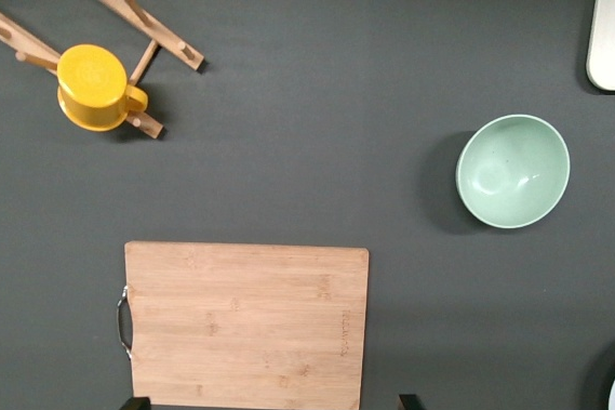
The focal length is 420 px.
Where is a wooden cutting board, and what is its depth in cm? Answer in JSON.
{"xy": [242, 325], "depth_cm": 58.9}
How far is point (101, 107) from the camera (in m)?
0.447
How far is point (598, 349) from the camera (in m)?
0.599
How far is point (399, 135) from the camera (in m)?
0.548
